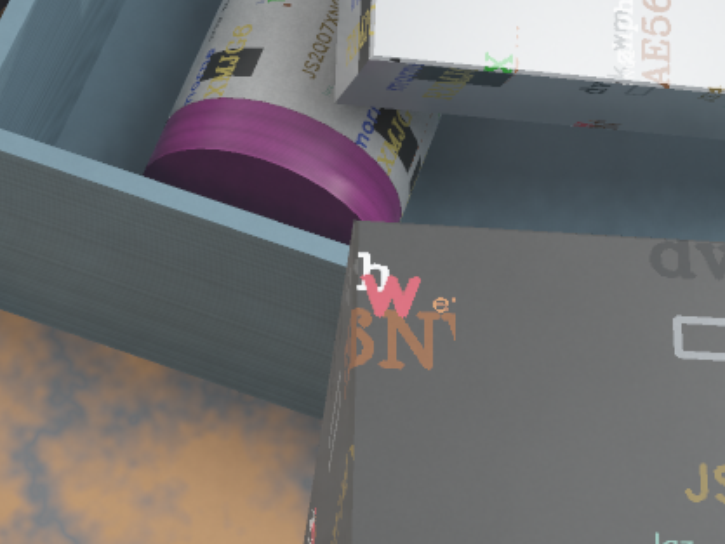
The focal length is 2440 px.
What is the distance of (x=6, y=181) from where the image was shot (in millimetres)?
542

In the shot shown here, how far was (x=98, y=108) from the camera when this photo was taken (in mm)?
624

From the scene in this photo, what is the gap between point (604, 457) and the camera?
0.368 meters

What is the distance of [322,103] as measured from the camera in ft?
1.834

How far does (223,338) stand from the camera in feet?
1.872

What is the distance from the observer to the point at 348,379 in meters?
0.375

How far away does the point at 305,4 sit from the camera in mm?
572
